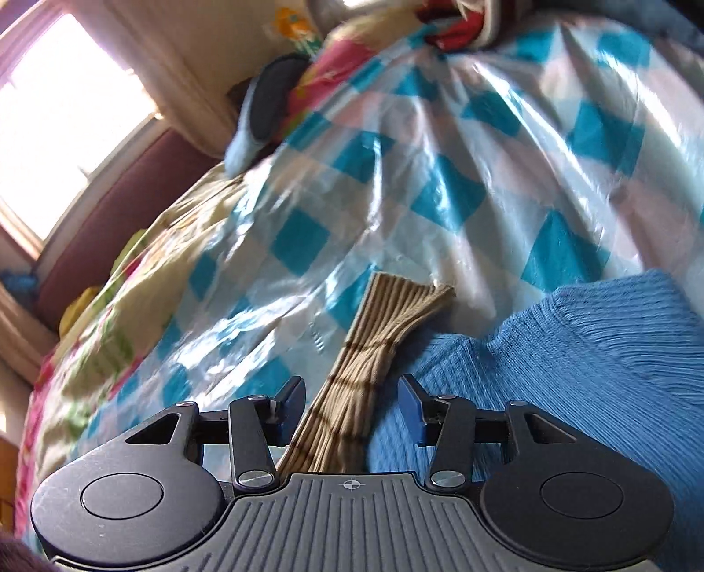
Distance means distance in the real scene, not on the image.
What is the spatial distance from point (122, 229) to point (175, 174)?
475mm

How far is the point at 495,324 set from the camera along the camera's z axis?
0.185m

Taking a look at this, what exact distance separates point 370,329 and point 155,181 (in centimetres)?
190.3

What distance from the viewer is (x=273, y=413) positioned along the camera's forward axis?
9.5 centimetres

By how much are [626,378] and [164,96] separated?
6.567 feet

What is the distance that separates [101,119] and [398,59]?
215.2 centimetres

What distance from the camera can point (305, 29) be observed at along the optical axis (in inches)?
41.81

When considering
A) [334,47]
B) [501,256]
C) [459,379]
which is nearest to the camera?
[459,379]

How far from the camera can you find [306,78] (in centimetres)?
44.7

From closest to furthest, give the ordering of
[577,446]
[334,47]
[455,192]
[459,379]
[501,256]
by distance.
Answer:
[577,446]
[459,379]
[501,256]
[455,192]
[334,47]

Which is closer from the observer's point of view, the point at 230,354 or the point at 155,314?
the point at 230,354

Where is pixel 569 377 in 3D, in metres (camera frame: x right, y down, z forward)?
(0.087, 0.030, 0.110)

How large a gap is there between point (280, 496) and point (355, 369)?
0.478 ft

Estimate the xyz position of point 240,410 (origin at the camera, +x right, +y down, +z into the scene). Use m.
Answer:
(-0.032, 0.031, 0.088)

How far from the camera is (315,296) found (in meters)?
0.283

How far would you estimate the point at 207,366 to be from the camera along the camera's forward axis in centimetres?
31.3

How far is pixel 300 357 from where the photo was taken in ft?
0.844

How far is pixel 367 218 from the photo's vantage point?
28.0cm

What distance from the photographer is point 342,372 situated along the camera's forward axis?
0.214 metres

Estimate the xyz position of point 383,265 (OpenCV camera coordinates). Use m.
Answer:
(0.023, -0.030, 0.258)

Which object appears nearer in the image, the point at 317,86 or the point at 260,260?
the point at 260,260

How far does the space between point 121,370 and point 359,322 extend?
0.463 metres

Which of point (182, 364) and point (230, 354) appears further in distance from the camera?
point (182, 364)
